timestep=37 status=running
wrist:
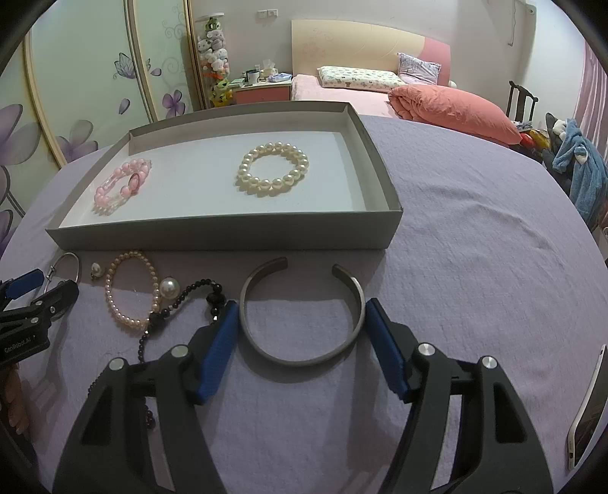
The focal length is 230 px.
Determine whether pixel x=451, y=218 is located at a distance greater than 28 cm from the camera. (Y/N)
N
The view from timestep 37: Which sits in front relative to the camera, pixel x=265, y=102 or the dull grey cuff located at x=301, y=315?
the dull grey cuff located at x=301, y=315
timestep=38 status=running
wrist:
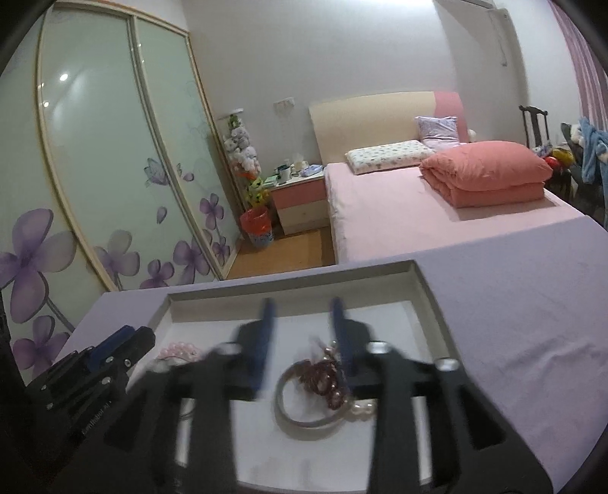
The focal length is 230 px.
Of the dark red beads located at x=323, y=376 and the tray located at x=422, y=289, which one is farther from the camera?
the tray
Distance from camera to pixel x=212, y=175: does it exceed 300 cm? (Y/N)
N
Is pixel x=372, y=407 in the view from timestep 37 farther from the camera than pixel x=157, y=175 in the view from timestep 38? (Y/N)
N
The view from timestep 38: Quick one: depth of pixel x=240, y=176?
191.4 cm
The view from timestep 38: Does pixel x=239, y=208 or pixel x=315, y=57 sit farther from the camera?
pixel x=239, y=208
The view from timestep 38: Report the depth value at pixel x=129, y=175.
91.0 cm
